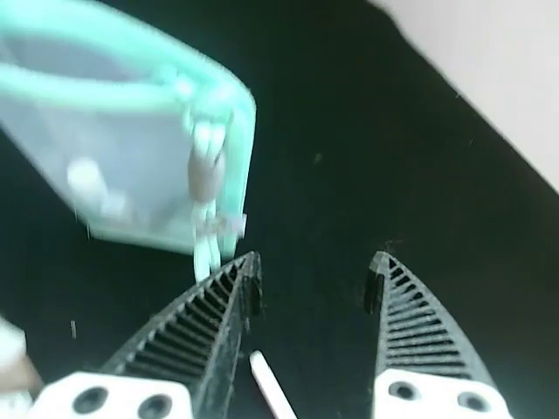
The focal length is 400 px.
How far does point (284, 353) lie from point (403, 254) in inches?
6.07

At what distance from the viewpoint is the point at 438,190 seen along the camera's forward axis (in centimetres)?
43.6

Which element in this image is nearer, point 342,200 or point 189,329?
point 189,329

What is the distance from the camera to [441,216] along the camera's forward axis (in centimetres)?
42.4

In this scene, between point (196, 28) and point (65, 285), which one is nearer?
point (65, 285)

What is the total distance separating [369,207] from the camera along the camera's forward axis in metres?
0.412

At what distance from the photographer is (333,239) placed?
39.0 cm

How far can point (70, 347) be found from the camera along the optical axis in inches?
12.20

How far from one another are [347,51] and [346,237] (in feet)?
0.810

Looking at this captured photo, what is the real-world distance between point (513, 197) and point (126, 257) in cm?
41.4

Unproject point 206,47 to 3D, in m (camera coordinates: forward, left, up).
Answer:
(0.459, 0.081, 0.180)

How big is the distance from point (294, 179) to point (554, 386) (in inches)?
12.42

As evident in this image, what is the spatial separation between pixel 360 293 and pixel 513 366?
6.22 inches

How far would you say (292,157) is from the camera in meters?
0.421

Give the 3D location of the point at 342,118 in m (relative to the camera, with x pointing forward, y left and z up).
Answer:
(0.454, -0.075, 0.098)

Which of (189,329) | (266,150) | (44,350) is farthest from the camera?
(266,150)

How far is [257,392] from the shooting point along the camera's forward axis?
32.3cm

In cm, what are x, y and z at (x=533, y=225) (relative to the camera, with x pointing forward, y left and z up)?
(44.0, -28.3, -2.4)

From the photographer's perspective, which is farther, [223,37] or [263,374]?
[223,37]

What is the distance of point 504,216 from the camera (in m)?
0.437

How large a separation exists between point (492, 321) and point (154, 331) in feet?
1.265

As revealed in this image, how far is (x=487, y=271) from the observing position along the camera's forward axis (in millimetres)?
407

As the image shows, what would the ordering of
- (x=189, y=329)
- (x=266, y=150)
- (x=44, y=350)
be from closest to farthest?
(x=189, y=329) < (x=44, y=350) < (x=266, y=150)
